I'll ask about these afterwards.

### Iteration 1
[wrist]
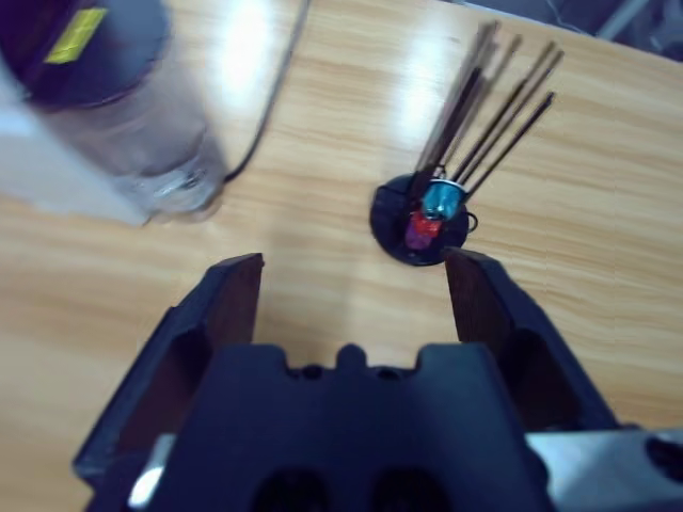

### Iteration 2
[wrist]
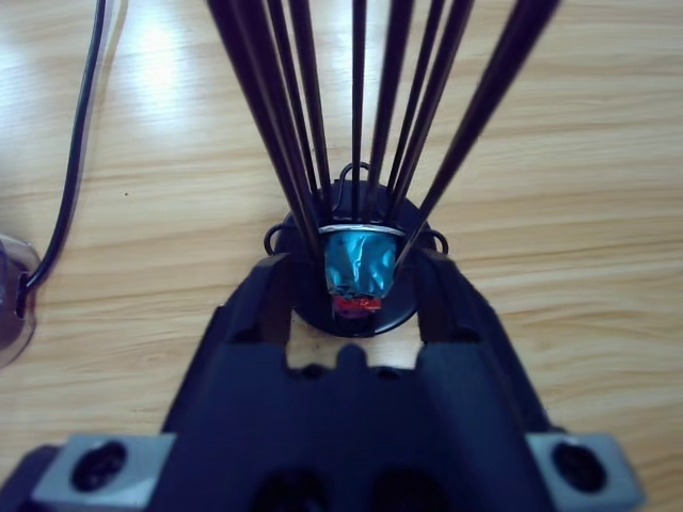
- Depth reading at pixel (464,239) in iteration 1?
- It's roughly 0.35 m from the lens.
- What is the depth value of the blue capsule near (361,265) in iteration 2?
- 0.11 m or so.

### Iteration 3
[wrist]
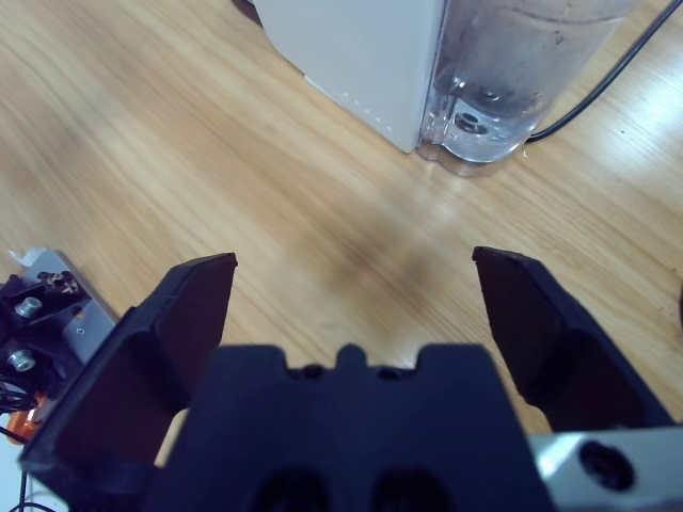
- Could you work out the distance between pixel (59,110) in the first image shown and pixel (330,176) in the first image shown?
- I get 0.24 m.
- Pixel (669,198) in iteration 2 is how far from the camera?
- Roughly 0.24 m from the viewpoint.
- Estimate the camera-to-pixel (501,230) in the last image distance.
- 0.25 m.
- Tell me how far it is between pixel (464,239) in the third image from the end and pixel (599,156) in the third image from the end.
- It's about 0.23 m.
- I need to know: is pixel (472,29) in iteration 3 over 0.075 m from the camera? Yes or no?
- Yes.
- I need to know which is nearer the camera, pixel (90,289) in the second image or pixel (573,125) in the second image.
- Looks like pixel (90,289) in the second image.
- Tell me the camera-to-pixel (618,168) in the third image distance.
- Pixel (618,168) in the third image sits about 0.25 m away.
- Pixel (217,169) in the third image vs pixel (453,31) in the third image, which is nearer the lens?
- Pixel (453,31) in the third image is in front.
